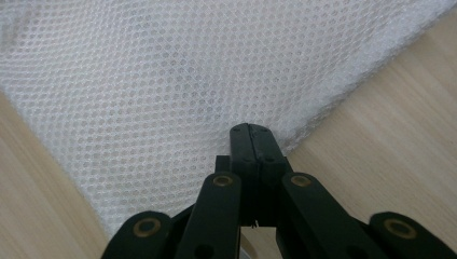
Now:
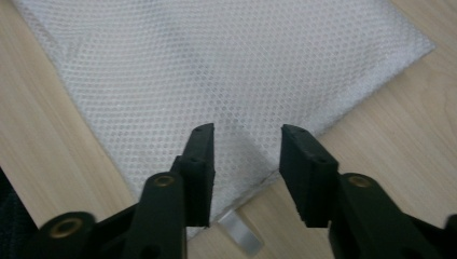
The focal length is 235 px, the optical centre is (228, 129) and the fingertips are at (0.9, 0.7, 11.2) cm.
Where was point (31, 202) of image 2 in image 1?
[6, 257]
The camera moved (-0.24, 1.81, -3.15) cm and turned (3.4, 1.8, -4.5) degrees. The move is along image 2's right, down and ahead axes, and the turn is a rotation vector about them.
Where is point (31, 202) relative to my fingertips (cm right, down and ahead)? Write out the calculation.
In image 1: (6, 257)
Lens distortion: small
Corrected for the turn = (6, 257) rotated by (-3.4, -1.8, 4.5) degrees = (-27, 261)
Disparity in y = 261 - 202 = 59 px
Pixels from centre = 261 - 129 = 132 px
Depth = (focal length * move down - pixels from centre * move ahead) / disparity = (235 * 1.81 - 132 * (-3.15)) / 59 = (425.35 - (-415.8)) / 59 = 841.15 / 59 = 14.3 cm
Right of the camera = (x - centre x) * depth / focal length = (31 - 228) * 14.3 / 235 = -12.0 cm
Down from the camera = (y - centre y) * depth / focal length = (202 - 129) * 14.3 / 235 = 4.4 cm
From the fingertips = (right, down, depth) - fingertips = (-12.0, 4.4, 14.3) - (0.9, 0.7, 11.2) = (-12.9, 3.7, 3.1) cm
Is that point where the fingertips would close? no
